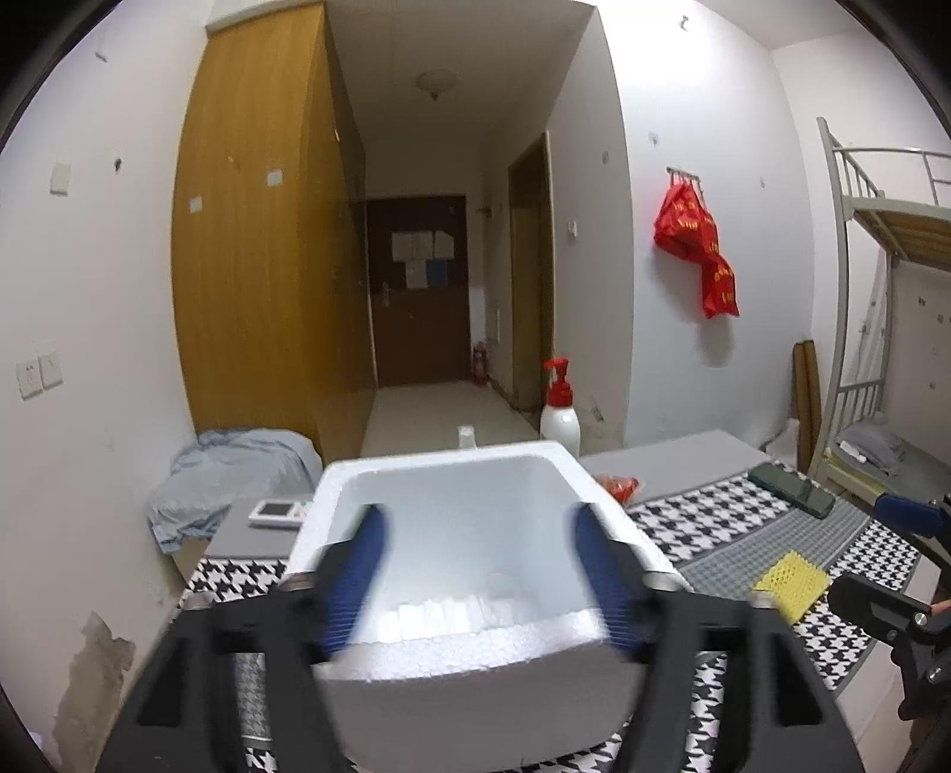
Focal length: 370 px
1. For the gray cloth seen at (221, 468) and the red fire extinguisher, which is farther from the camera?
the red fire extinguisher
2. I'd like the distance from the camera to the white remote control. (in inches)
~16.8 inches
